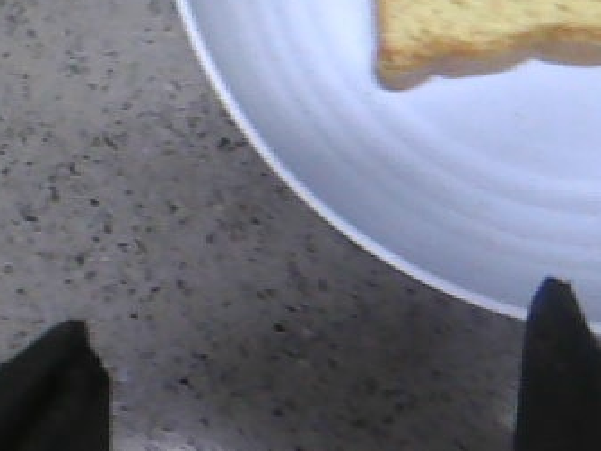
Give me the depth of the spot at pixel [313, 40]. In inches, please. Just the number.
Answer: 9.4
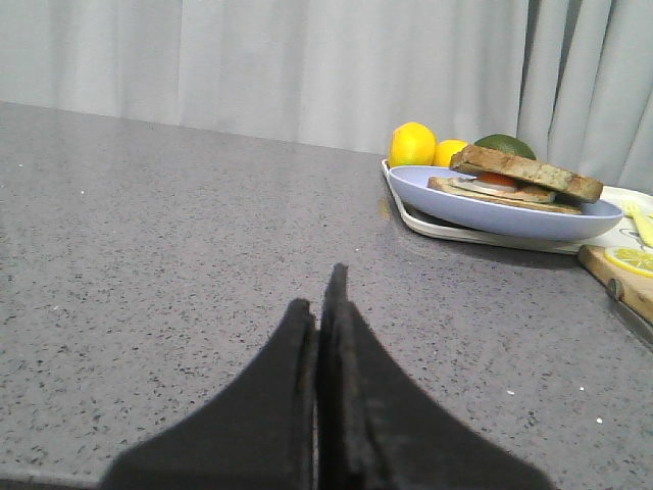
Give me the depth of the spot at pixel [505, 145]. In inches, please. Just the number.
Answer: 25.6
